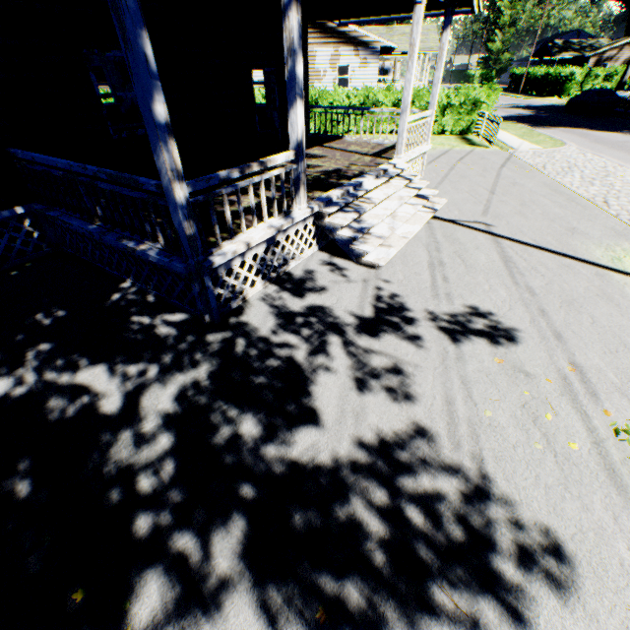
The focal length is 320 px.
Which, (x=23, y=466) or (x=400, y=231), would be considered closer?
(x=23, y=466)

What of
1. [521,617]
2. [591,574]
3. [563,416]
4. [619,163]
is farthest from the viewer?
[619,163]

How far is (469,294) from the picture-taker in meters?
5.53

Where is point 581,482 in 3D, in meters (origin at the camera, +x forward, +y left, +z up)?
(3.01, -2.54, -1.60)

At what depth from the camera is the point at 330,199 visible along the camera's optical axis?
642 centimetres

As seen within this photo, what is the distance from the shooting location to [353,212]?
662 cm

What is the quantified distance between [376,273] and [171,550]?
5.10m

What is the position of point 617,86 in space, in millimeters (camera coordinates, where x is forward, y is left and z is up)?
(45406, -43633, 32990)

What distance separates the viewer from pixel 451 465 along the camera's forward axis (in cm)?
316

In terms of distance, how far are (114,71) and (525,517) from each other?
21.5 metres

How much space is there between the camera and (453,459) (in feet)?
10.5

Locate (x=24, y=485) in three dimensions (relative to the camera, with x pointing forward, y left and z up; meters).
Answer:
(3.05, 2.82, -1.66)

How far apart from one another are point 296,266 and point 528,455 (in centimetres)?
476

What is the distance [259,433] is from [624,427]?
13.2ft

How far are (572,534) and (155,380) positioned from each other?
4600 mm

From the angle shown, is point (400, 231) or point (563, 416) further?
point (400, 231)

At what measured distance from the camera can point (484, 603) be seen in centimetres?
234

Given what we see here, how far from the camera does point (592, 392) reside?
151 inches

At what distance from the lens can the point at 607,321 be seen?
490 centimetres

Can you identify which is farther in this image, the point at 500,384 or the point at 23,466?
the point at 500,384

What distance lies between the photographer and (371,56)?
75.4 feet

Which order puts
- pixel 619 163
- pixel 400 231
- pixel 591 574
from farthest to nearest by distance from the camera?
pixel 619 163 → pixel 400 231 → pixel 591 574

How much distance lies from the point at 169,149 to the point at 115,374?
114 inches
